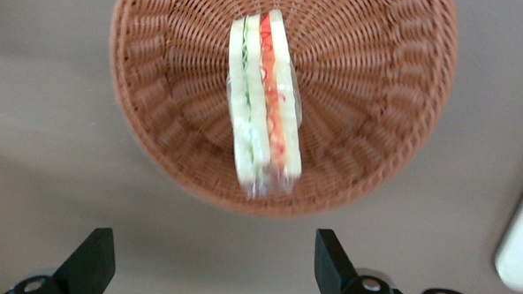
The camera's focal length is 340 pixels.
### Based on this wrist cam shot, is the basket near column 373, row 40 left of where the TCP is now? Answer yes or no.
no

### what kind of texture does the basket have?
a woven, wicker-like texture

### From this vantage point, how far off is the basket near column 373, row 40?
about 12.6 in

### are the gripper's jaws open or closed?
they're open, with a wide gap between them.

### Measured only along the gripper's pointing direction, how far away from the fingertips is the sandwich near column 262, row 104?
about 4.2 in

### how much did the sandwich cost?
i can't tell its price from the photo.

